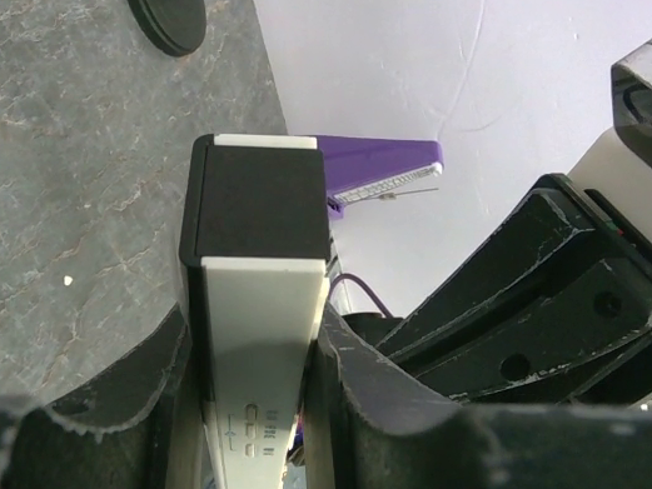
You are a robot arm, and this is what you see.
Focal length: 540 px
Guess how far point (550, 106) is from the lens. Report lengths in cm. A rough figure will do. 72 centimeters.
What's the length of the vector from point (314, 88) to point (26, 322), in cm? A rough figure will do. 57 centimeters.
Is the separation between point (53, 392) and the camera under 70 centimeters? Yes.
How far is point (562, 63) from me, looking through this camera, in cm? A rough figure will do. 70 centimeters.
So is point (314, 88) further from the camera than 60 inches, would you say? No.
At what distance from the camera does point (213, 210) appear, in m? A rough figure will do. 0.08 meters.
